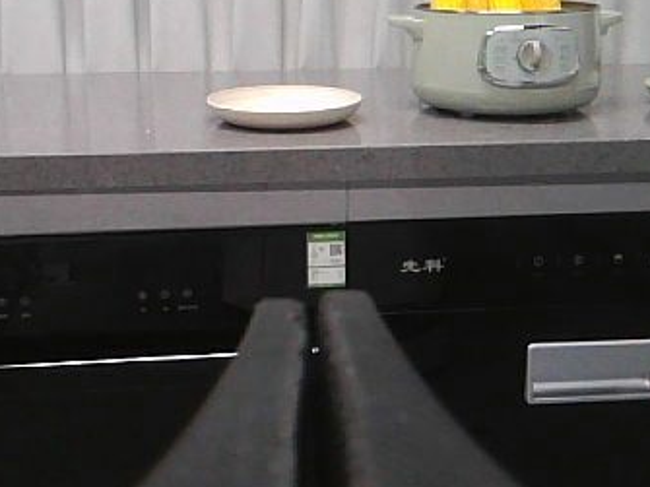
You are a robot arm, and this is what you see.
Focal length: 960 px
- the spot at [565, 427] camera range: 118.9 cm
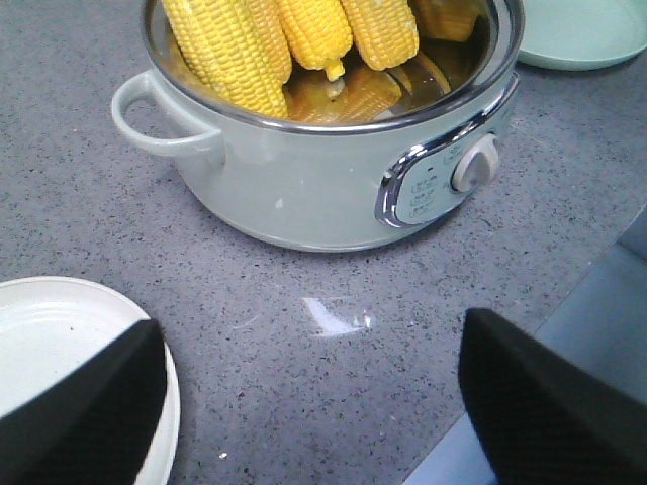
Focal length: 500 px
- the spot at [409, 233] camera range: 34.1 cm
